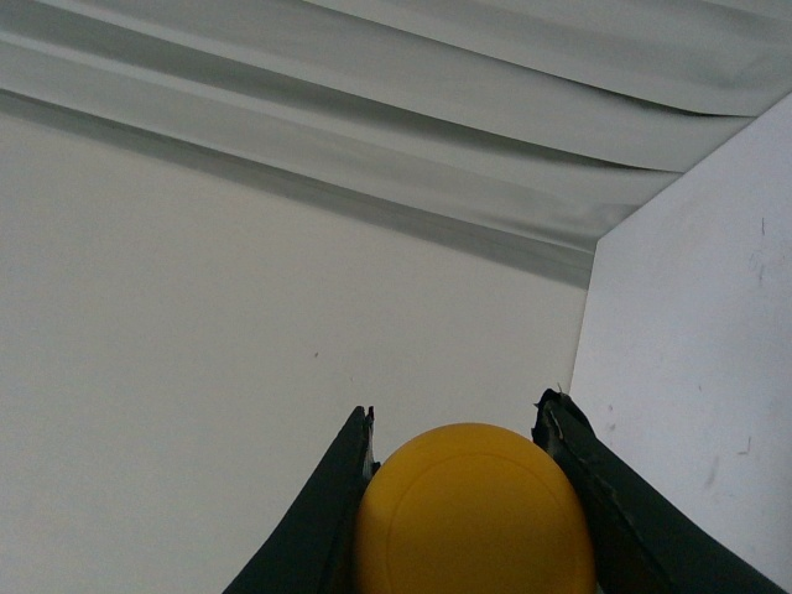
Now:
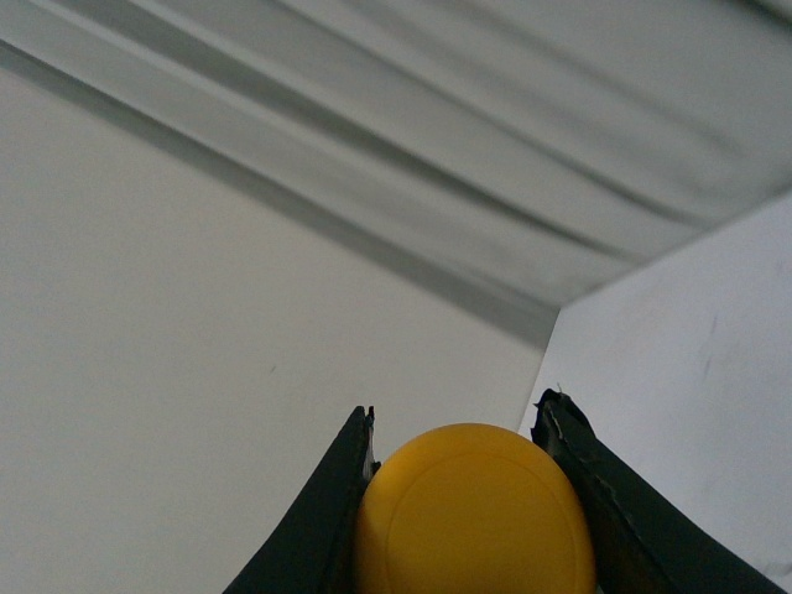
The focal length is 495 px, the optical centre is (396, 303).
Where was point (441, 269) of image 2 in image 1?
[465, 223]
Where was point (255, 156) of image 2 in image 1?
[256, 147]
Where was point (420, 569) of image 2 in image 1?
moved
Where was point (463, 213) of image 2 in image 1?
[474, 161]
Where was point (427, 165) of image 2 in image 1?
[426, 118]
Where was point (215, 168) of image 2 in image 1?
[223, 167]
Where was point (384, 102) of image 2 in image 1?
[366, 61]
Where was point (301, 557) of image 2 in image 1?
on the gripper
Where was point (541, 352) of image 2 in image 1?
[584, 290]
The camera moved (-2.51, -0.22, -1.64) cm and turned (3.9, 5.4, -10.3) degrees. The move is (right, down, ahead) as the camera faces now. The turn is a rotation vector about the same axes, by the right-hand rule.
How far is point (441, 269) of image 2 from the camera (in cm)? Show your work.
In image 1: (465, 223)
Lens distortion: small
Corrected for the turn = (465, 223) rotated by (-3.9, -5.4, 10.3) degrees = (428, 267)
Parallax in x = 428 − 441 = -13 px
Pixels from centre = 428 − 396 = 32 px
Depth = (focal length × move right − pixels from centre × move ahead) ÷ parallax = (495 × (-2.51) − 32 × (-1.64)) ÷ (-13) = (-1242.45 − (-52.48)) ÷ (-13) = -1189.97 ÷ (-13) = 91.5 cm
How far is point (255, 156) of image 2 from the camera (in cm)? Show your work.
In image 1: (256, 147)
Lens distortion: small
Corrected for the turn = (256, 147) rotated by (-3.9, -5.4, 10.3) degrees = (236, 153)
Parallax in x = 236 − 255 = -19 px
Pixels from centre = 236 − 396 = -160 px
Depth = (focal length × move right − pixels from centre × move ahead) ÷ parallax = (495 × (-2.51) − (-160) × (-1.64)) ÷ (-19) = (-1242.45 − 262.4) ÷ (-19) = -1504.85 ÷ (-19) = 79.2 cm
